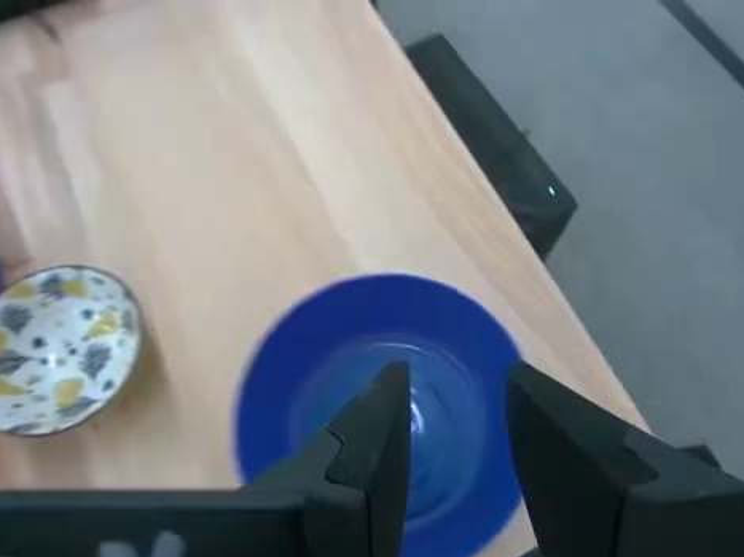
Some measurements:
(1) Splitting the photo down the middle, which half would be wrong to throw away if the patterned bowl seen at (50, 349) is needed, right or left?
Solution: left
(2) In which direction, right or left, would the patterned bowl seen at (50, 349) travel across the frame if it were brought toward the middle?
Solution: right
